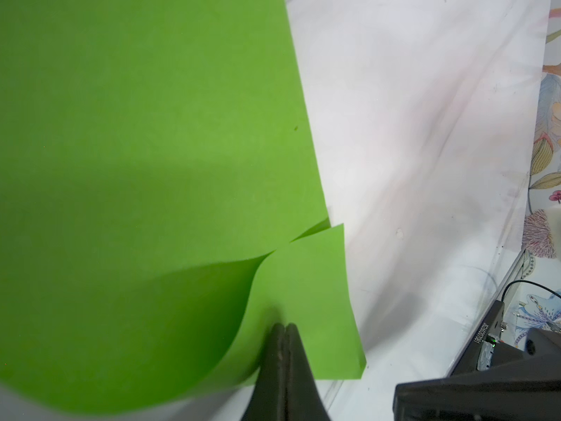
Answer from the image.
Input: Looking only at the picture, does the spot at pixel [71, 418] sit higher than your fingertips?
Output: No.
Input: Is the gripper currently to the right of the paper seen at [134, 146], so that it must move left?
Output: Yes.
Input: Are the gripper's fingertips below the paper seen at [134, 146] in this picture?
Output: Yes.
